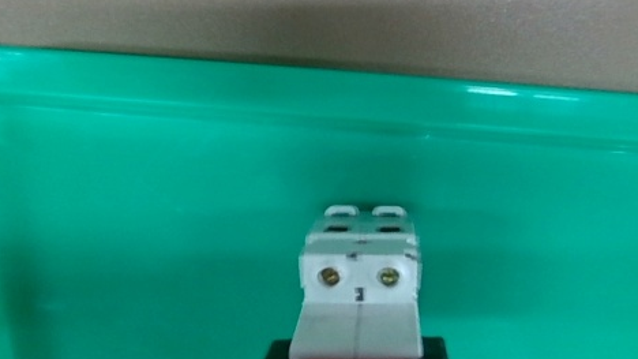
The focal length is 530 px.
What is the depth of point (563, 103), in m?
0.17
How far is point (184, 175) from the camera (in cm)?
19.7
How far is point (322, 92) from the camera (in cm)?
16.5
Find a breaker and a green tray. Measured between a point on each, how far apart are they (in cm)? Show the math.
Breaker: at (356, 343), depth ≈ 14.7 cm
Green tray: at (623, 247), depth ≈ 20.3 cm
Gap across the image ≈ 10.1 cm
Depth gap = 20.3 − 14.7 = 5.6 cm
Total distance = √(gap across the image² + depth gap²) = √(10.1² + 5.6²) = 11.5 cm
